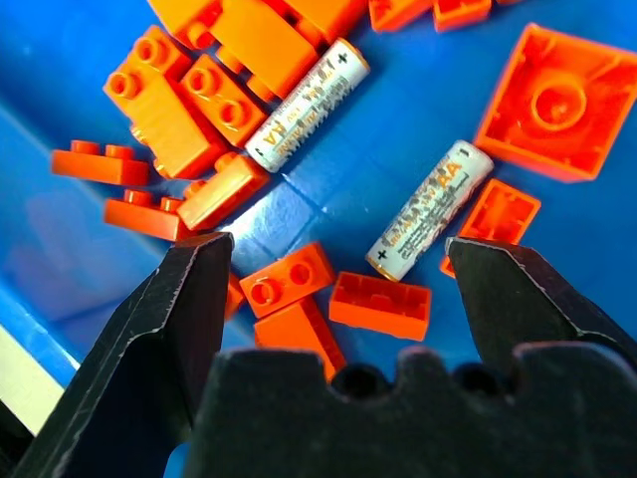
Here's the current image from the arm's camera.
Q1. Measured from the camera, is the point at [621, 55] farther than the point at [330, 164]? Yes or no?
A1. No

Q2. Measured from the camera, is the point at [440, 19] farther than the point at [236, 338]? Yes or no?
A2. No

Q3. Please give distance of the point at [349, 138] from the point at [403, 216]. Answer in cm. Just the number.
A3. 3.2

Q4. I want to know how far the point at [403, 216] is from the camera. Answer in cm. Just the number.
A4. 12.6

